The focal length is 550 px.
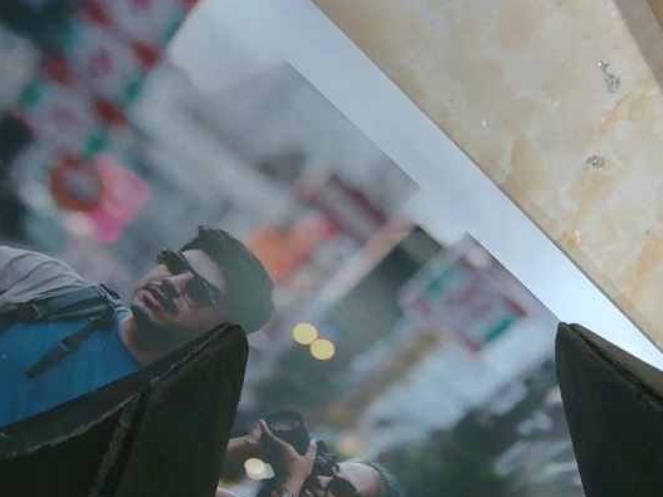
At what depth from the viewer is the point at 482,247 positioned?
176mm

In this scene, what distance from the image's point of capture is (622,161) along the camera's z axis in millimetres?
164

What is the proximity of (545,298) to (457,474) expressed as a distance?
0.276 ft

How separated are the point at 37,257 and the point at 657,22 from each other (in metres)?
0.209

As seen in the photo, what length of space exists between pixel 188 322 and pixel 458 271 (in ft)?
0.315

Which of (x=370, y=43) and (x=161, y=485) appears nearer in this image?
(x=161, y=485)

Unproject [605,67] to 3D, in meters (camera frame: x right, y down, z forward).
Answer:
(0.082, -0.054, 0.155)

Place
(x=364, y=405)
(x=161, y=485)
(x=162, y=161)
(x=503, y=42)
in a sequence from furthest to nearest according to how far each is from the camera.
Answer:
(x=364, y=405)
(x=162, y=161)
(x=503, y=42)
(x=161, y=485)

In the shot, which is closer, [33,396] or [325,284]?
[325,284]

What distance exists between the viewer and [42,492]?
6.7cm

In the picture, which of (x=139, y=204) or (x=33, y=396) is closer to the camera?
(x=139, y=204)

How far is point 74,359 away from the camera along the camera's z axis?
0.681 ft

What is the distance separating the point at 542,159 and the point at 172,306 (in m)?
0.134

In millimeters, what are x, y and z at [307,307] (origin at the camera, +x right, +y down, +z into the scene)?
(-8, 21, 190)

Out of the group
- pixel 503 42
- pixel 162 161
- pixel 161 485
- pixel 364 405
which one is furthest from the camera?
pixel 364 405

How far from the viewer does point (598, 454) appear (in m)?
0.107

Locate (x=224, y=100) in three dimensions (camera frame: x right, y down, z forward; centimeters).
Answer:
(-3.1, -4.4, 16.7)

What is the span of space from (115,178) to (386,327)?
0.101 metres

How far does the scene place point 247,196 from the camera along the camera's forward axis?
177 mm

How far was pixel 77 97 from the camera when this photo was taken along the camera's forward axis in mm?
171

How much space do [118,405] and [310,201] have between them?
9.9 cm

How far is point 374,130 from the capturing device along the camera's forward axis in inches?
6.52

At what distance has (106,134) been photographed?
0.174m
